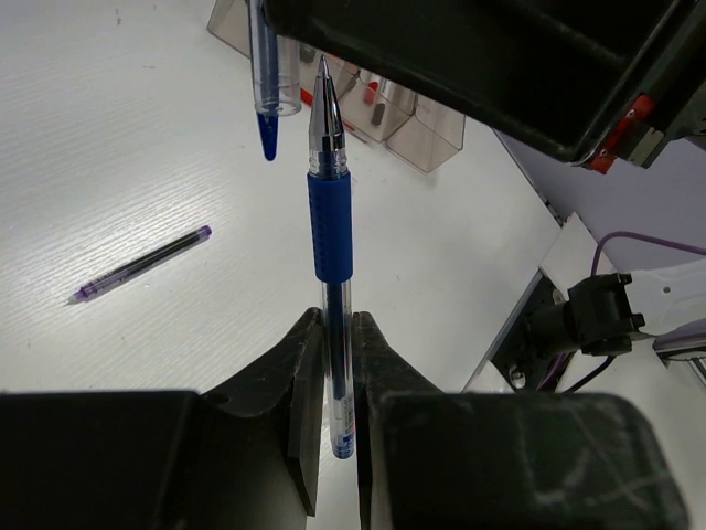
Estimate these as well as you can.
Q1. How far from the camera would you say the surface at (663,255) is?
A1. about 71.2 cm

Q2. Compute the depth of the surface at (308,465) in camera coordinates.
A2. about 7.9 cm

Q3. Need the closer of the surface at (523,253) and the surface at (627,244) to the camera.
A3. the surface at (523,253)

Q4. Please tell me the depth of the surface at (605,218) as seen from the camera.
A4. about 73.4 cm

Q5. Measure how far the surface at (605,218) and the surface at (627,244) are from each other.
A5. about 6.1 cm

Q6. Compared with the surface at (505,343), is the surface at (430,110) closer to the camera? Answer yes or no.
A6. no

